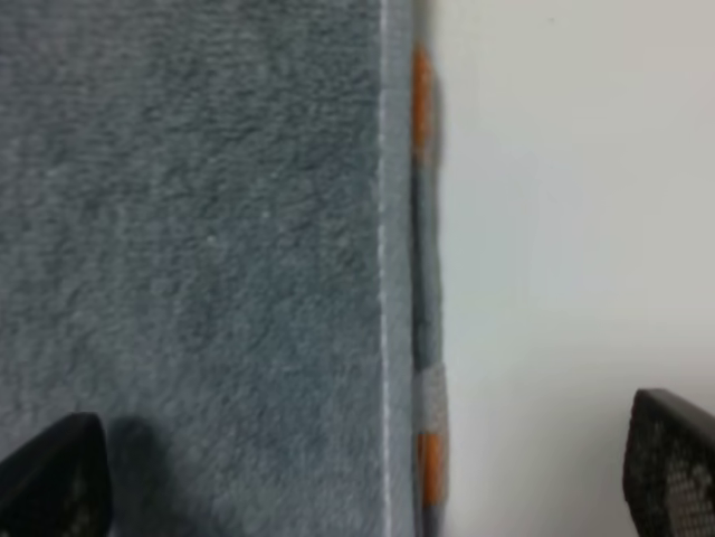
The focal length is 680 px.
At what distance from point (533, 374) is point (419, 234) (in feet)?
0.130

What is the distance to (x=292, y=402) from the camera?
0.423 feet

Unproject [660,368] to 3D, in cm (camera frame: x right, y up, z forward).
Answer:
(6.4, -2.1, 14.6)

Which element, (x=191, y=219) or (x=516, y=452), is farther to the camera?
(x=516, y=452)

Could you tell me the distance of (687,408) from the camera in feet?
0.334

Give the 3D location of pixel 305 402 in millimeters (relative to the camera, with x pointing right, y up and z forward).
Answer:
(-10, -25, 129)

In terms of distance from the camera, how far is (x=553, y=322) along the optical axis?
0.142 meters

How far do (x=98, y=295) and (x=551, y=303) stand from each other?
0.089 metres

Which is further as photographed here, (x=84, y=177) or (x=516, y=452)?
(x=516, y=452)

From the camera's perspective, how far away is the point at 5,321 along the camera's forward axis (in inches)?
4.87

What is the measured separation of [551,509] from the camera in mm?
150

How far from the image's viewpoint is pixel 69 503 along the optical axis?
97 mm

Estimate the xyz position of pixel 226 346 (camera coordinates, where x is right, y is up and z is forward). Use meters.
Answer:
(-0.025, -0.014, 0.127)

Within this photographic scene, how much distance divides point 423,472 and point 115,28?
0.103 m

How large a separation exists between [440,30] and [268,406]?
7.9cm

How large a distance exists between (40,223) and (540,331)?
0.324ft

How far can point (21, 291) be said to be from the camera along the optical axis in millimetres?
123

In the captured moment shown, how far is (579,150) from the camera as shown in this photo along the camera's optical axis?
0.136 metres

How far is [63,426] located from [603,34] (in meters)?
0.118

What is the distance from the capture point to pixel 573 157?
136mm
